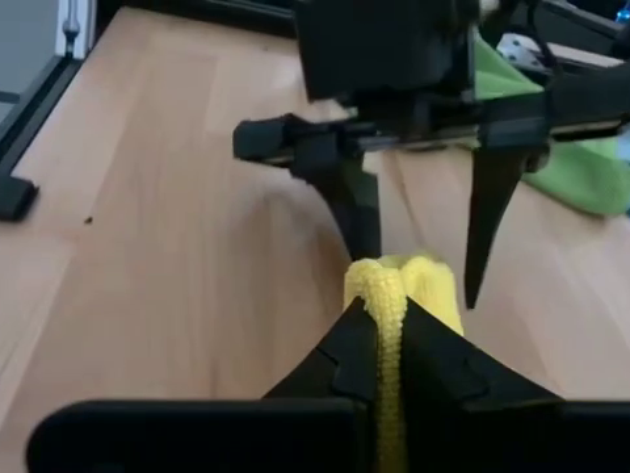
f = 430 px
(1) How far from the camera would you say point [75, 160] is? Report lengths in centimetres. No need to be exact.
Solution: 24 centimetres.
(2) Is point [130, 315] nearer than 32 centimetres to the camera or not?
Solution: Yes.
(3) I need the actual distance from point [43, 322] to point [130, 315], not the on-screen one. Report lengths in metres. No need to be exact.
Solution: 0.03 metres.
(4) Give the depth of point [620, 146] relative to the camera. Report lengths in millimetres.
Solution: 357 millimetres.
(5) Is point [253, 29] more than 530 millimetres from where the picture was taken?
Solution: No.
